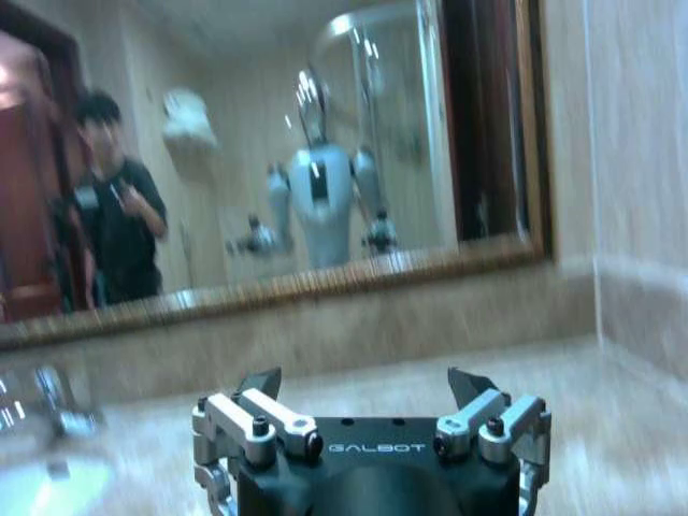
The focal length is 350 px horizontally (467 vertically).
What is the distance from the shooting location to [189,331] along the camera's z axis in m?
0.632

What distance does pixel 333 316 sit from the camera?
610 millimetres
